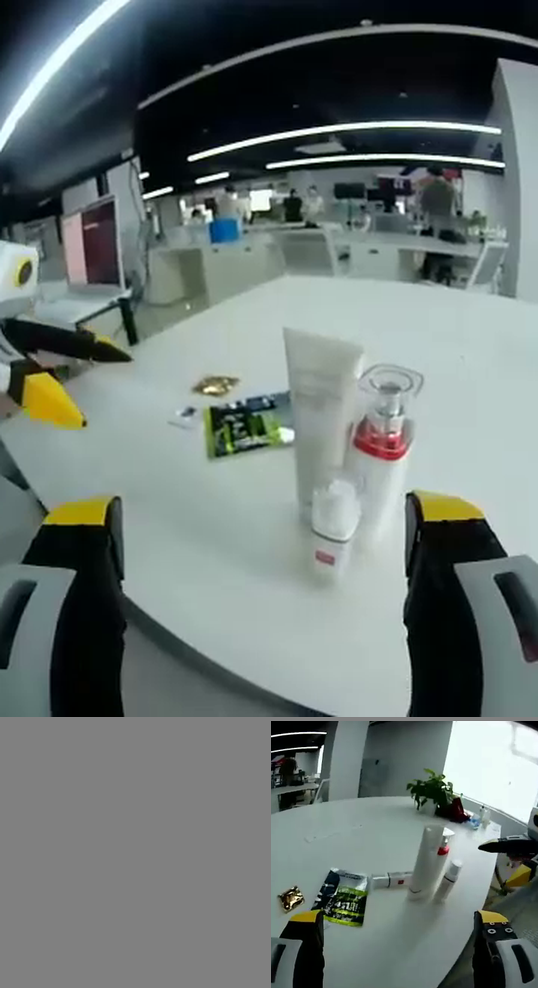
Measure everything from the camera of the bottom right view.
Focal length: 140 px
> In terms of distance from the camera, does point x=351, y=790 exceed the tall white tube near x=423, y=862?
Yes.
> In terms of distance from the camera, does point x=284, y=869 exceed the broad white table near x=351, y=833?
No.
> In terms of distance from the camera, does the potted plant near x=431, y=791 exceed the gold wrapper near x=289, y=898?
Yes.
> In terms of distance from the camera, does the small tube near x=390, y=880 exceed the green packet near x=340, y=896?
Yes.
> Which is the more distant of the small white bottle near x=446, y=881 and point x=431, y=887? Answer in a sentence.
Measured from the camera, the farther of the small white bottle near x=446, y=881 and point x=431, y=887 is point x=431, y=887.
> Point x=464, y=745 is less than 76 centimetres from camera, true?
No.
